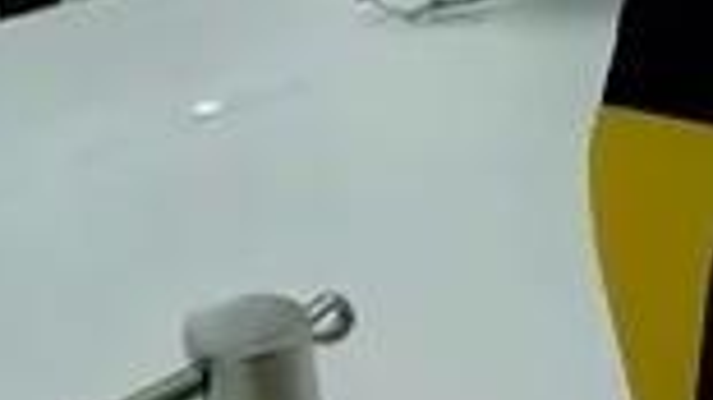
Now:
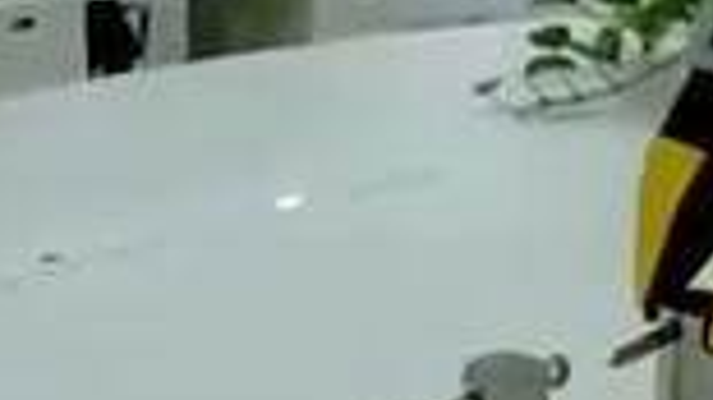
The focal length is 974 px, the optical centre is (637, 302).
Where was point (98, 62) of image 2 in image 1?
[5, 11]
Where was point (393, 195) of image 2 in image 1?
[253, 118]
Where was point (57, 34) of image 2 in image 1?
out of view
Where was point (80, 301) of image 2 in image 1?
out of view
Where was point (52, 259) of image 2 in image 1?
out of view
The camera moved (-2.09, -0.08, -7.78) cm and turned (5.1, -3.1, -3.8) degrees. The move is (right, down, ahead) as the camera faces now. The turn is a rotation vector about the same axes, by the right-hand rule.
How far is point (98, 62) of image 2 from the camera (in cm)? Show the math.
Same point in image 1: (5, 11)
Lens distortion: too large to triangulate
Depth ≈ 319.9 cm
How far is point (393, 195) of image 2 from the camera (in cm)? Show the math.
Same point in image 1: (253, 118)
Lens distortion: too large to triangulate
Depth ≈ 55.8 cm
